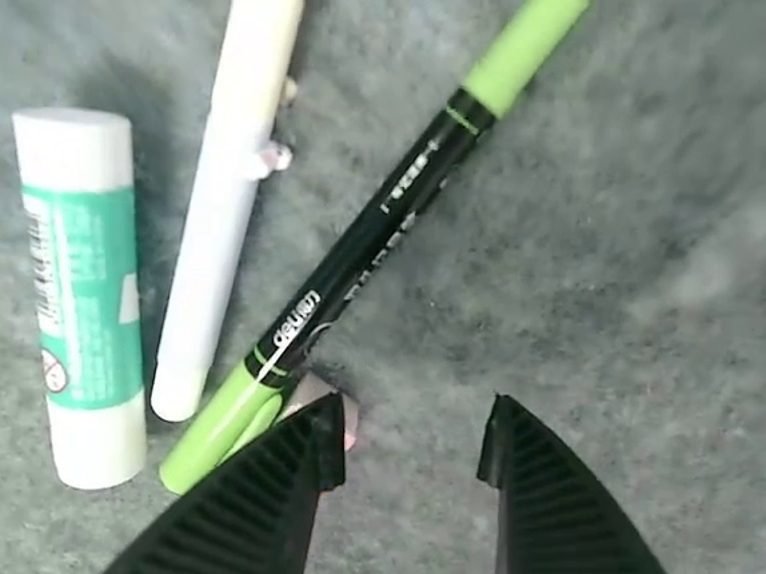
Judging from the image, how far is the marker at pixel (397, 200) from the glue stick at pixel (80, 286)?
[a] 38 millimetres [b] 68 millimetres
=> [b] 68 millimetres
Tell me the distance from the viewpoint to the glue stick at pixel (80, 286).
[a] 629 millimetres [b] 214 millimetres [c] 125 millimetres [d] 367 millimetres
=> [c] 125 millimetres
